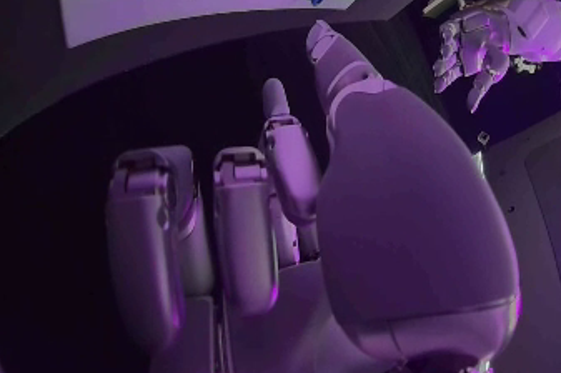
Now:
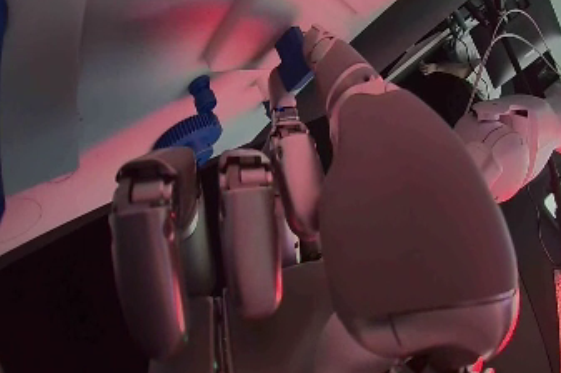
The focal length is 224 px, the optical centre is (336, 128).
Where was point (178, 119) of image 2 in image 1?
out of view
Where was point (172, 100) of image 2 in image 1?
out of view
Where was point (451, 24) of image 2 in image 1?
out of view
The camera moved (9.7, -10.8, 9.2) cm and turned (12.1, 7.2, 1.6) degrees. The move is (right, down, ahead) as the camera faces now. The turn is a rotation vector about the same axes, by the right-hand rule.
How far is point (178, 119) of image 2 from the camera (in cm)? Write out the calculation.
Same point in image 1: out of view, so can't triangulate
Depth ≈ 13.9 cm
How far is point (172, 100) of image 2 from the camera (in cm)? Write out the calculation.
Same point in image 1: out of view, so can't triangulate
Depth ≈ 11.7 cm
